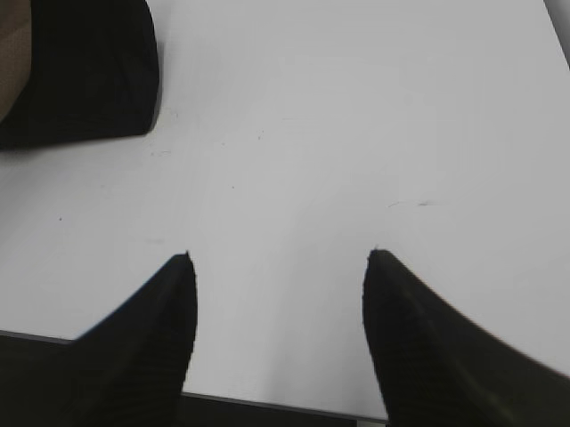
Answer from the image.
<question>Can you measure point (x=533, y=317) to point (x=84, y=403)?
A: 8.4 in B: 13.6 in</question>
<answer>B</answer>
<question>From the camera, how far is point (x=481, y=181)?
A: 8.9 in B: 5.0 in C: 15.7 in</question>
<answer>C</answer>
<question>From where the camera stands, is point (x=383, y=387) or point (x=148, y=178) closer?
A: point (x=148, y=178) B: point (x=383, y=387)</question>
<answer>B</answer>
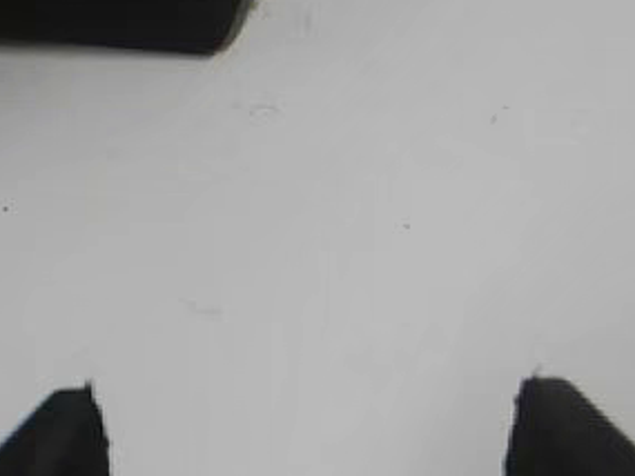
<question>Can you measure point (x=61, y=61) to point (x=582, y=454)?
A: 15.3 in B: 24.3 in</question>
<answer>A</answer>
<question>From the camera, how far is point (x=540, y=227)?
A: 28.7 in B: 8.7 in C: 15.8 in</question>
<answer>C</answer>
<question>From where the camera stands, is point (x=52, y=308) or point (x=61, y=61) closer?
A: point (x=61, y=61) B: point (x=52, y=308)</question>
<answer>B</answer>
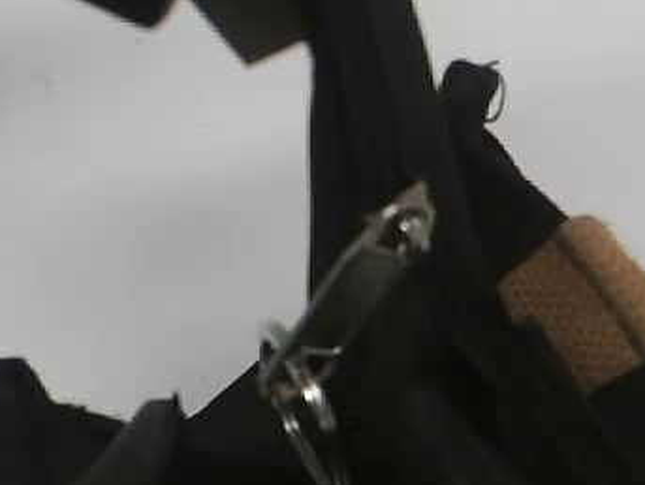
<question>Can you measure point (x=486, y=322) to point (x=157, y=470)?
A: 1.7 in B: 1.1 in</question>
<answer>A</answer>
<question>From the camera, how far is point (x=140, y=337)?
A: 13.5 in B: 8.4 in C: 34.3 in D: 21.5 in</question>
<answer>A</answer>
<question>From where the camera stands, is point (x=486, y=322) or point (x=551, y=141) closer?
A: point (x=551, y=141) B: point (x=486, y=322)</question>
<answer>B</answer>
